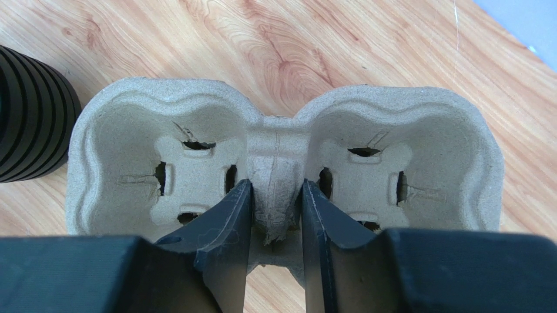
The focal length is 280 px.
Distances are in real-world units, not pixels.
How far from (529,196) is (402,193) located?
0.142m

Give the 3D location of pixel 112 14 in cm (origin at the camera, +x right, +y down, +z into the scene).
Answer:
(-13.5, -11.6, 23.0)

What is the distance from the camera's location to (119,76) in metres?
0.226

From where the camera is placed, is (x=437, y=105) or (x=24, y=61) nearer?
(x=437, y=105)

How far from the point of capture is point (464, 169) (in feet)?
0.454

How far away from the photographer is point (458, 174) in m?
0.141

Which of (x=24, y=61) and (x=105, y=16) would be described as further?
(x=105, y=16)

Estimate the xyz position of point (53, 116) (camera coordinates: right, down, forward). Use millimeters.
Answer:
(-141, -25, 177)

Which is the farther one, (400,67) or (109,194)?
(400,67)

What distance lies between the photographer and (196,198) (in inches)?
6.92

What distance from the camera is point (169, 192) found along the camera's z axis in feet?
0.580

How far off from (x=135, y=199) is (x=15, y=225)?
0.433ft

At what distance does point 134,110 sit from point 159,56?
0.340 ft

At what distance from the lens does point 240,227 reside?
0.319ft

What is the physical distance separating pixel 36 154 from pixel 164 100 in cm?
10.8

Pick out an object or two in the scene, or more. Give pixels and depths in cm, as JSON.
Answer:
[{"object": "pulp carrier", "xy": [418, 131], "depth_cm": 15.2}]

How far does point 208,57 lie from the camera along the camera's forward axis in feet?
0.753

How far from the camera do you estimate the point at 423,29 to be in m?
0.236
